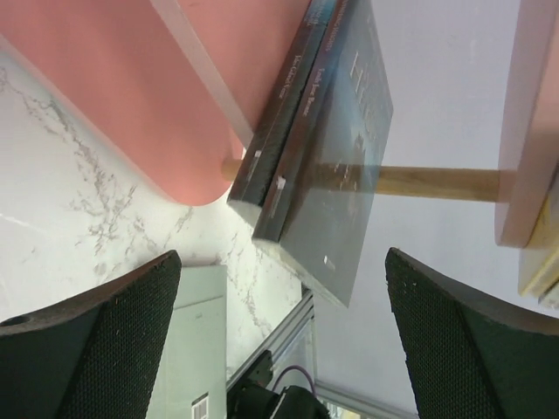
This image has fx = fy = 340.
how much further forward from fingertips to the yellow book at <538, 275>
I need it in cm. That'd be 1.9 centimeters.
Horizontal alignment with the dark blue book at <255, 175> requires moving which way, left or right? The dark blue book at <255, 175>? left.
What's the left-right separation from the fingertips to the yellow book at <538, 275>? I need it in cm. Roughly 15.4 centimeters right for the yellow book at <538, 275>.
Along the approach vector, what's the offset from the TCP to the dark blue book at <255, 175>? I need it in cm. Around 6.5 centimeters to go.
